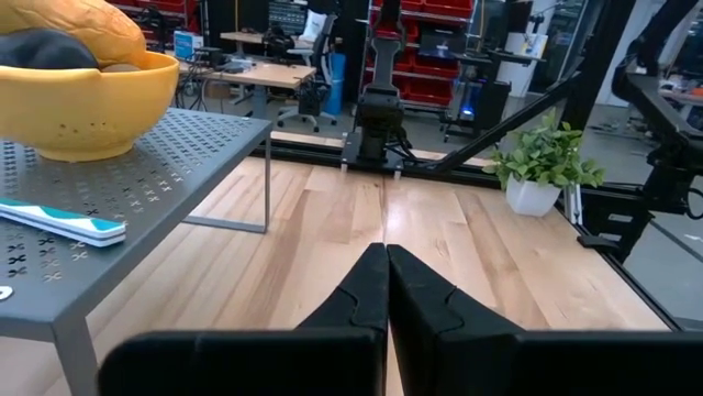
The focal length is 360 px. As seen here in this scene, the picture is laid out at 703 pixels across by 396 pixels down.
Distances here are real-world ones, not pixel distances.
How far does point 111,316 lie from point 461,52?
14.177 ft

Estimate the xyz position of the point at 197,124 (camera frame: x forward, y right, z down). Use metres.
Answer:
(0.377, -0.167, -0.081)

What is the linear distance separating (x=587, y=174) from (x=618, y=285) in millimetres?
176

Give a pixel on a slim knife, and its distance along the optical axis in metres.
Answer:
(60, 218), 0.180 metres

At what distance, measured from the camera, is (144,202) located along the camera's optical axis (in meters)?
0.224

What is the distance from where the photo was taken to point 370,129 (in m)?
0.692

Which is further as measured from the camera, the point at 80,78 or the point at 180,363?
the point at 80,78

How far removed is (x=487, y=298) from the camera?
1.367 ft

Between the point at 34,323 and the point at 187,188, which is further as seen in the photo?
the point at 187,188

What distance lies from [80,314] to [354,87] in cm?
451.8

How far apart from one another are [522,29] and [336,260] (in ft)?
13.253

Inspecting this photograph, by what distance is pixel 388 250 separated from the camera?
99mm

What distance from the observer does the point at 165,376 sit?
0.035m

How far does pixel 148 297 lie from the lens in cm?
35.7

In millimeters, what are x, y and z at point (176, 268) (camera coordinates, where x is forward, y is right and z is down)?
(398, -200, 76)

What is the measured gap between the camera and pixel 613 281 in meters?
0.479

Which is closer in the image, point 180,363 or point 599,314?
point 180,363

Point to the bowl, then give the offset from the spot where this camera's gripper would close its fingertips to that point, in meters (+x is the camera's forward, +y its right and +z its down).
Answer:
(77,83), offset (0.093, -0.170, -0.087)

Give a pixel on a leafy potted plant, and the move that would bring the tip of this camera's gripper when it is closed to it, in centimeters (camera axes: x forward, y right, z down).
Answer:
[544,165], offset (45.3, 29.2, -7.6)

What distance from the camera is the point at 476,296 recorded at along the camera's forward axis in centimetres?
41.8
